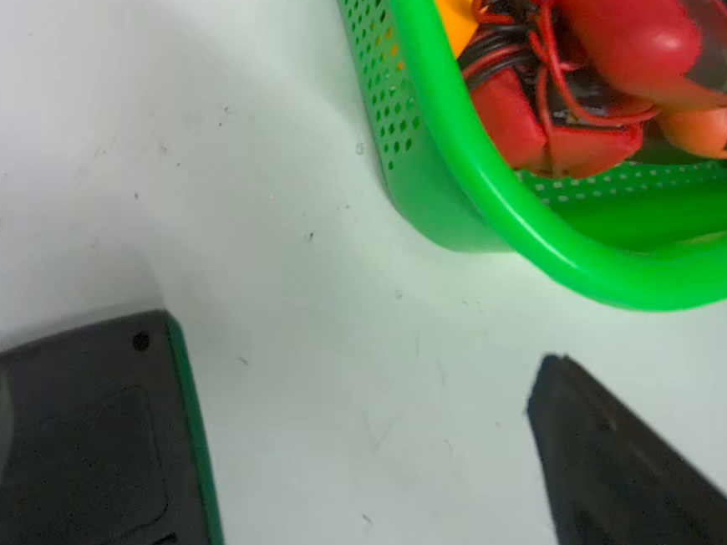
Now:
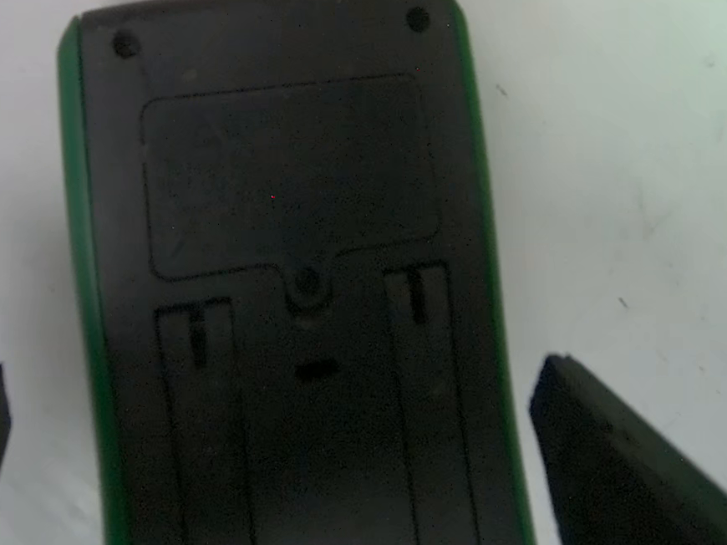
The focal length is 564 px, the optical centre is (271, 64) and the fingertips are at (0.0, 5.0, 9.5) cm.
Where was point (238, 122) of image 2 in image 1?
[5, 462]
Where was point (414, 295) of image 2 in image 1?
out of view
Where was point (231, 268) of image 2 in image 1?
out of view
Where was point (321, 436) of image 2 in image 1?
out of view
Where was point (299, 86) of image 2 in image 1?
[53, 419]
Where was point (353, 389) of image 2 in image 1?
out of view
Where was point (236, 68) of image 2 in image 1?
[4, 417]
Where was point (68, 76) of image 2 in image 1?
out of view
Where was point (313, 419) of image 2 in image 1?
out of view
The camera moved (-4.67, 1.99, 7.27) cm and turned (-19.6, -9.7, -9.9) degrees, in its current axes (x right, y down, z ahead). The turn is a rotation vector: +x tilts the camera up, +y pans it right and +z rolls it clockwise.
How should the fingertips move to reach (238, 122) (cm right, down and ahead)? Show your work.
Match in image 1: (5, 462)
Lens distortion: small
Corrected for the turn = (5, 462) rotated by (19.6, 9.7, 9.9) degrees = (106, 175)
Shift in x = 106 - 238 = -132 px
Pixels from centre = 106 - 271 = -165 px
Depth = (focal length · move right - pixels from centre · move ahead) / shift = (564 · (-4.67) - (-165) · 7.27) / (-132) = (-2633.88 - (-1199.55)) / (-132) = -1434.33 / (-132) = 10.9 cm
Right of the camera = (x - centre x) · depth / focal length = (238 - 271) · 10.9 / 564 = -0.6 cm
Down from the camera = (y - centre y) · depth / focal length = (122 - 64) · 10.9 / 564 = 1.1 cm
Offset = (right, down, depth) - fingertips = (-0.6, 1.1, 10.9) - (0.0, 5.0, 9.5) = (-0.6, -3.9, 1.4) cm
Would the fingertips close on that exact spot? no
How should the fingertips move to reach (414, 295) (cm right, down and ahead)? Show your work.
Match in image 1: out of view, so can't triangulate
Estimated depth ≈ 10.8 cm
Right of the camera ≈ 2.7 cm
Down from the camera ≈ 4.2 cm
Offset = (right, down, depth) - fingertips = (2.7, 4.2, 10.8) - (0.0, 5.0, 9.5) = (2.7, -0.8, 1.3) cm
Would the fingertips close on that exact spot? no
